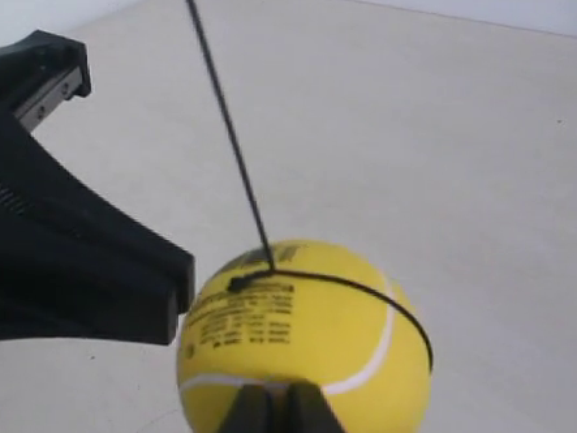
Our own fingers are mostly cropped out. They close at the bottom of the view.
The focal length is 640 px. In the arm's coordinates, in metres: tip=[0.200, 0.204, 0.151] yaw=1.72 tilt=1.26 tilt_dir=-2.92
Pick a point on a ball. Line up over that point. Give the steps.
Ball: pixel (304, 356)
Spot straight below the gripper: (280, 429)
Error right in the image ~ 0.007 m
Error up in the image ~ 0.004 m
Image right, in the arm's axes = (cos(yaw), sin(yaw)) = (cos(1.72), sin(1.72)) = (-0.149, 0.989)
Image up, in the arm's axes = (-sin(yaw), cos(yaw)) = (-0.989, -0.149)
Move = error right * image right + error up * image up = 0.007 * (-0.149, 0.989) + 0.004 * (-0.989, -0.149) = (-0.005, 0.006) m
Target = tip + move = (0.200, 0.204) + (-0.005, 0.006) = (0.195, 0.210) m
Distance to move = sqrt((-0.005)**2 + 0.006**2) = 0.008 m
Lined up before moving (within 0.02 m)? 0.008 < 0.02, so yes
